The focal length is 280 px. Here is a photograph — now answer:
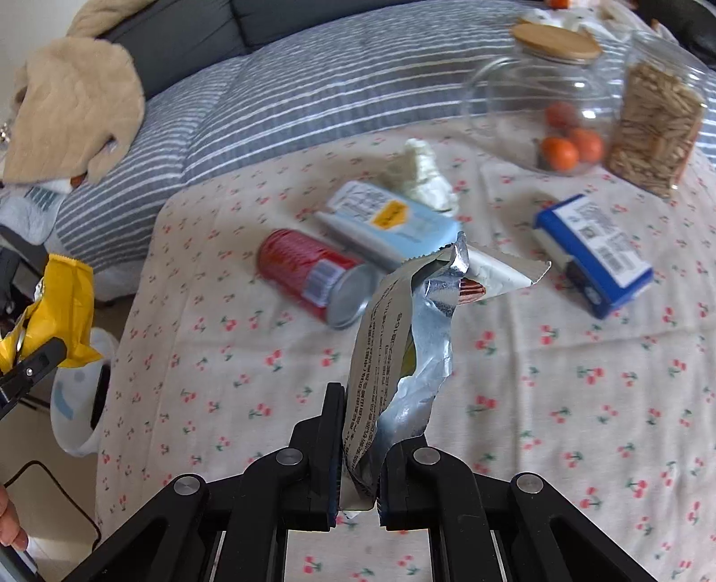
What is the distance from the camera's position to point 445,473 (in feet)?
0.228

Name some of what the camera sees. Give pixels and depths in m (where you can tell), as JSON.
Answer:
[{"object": "red can", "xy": [313, 278], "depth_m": 0.208}, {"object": "silver-white wrapper", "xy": [403, 354], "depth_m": 0.085}, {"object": "wooden lid", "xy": [556, 41]}, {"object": "worktop", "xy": [537, 403], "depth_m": 0.170}, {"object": "pale blue carton", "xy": [385, 220], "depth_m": 0.228}, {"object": "crumpled white tissue wad", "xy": [421, 175], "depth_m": 0.210}]

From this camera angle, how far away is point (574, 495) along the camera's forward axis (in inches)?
5.25

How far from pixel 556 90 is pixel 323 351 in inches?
11.55

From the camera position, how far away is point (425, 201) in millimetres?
232

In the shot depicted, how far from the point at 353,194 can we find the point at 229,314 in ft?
0.495

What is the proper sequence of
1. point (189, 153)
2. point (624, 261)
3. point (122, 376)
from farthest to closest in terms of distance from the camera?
point (189, 153)
point (122, 376)
point (624, 261)

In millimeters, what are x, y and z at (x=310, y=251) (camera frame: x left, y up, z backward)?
(34, 33, -220)

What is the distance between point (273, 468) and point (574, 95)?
322 millimetres

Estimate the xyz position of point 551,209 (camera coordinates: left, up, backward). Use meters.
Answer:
(-0.145, 0.068, -0.206)

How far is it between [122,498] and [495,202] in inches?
17.83

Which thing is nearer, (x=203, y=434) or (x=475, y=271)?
(x=475, y=271)

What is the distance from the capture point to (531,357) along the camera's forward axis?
18.5 centimetres

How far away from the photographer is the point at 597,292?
17.3 cm

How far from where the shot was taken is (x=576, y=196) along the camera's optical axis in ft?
0.676

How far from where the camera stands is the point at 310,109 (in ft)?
1.159

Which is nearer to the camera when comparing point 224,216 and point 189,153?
point 224,216

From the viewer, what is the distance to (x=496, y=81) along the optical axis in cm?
21.4
